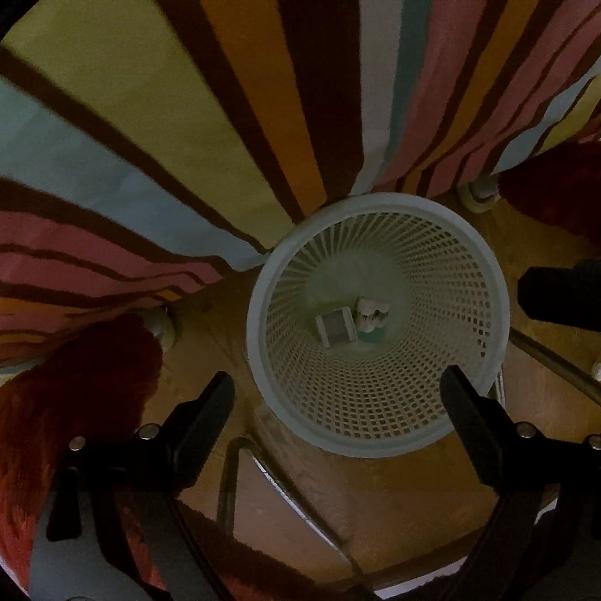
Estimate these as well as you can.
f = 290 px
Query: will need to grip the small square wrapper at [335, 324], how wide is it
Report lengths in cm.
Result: 5.4 centimetres, roughly.
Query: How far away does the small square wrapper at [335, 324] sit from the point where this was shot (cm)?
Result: About 41.8 centimetres.
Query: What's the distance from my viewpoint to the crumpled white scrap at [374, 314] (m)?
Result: 0.442 metres.
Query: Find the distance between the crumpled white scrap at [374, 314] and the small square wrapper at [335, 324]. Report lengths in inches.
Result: roughly 2.6 inches
